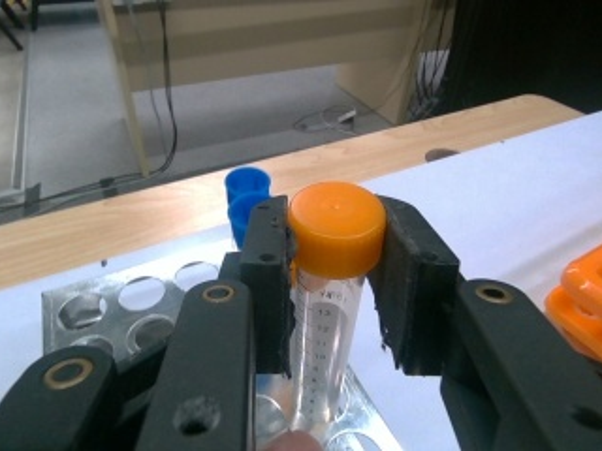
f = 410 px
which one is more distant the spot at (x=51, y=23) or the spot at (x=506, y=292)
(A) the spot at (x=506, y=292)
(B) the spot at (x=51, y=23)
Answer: B
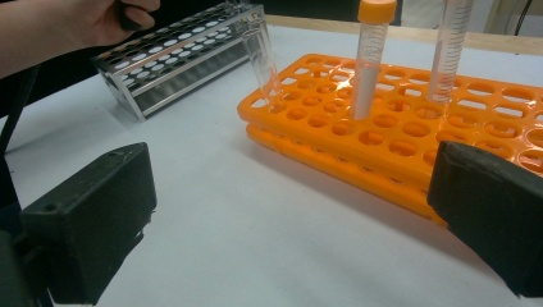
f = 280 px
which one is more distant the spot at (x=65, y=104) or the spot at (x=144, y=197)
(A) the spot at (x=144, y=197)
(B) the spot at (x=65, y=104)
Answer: B
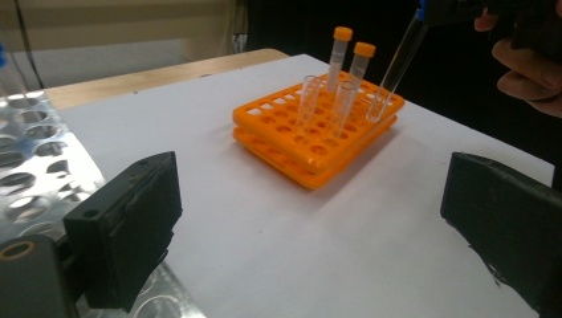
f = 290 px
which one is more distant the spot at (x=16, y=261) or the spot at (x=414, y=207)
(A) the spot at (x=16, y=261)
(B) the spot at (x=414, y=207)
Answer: B
